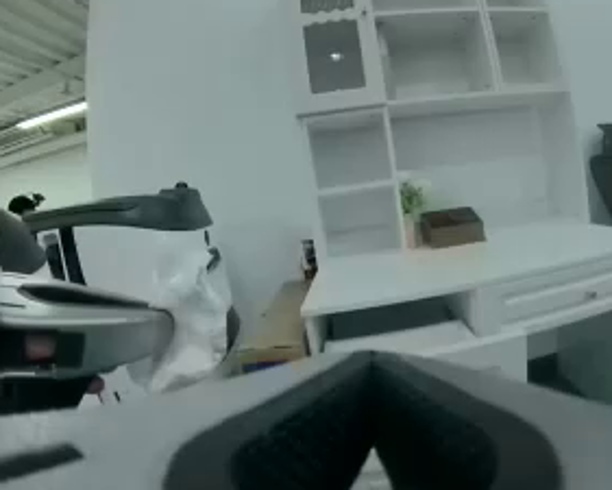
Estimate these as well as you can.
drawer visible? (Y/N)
Y

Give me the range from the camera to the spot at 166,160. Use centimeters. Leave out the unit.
133.5

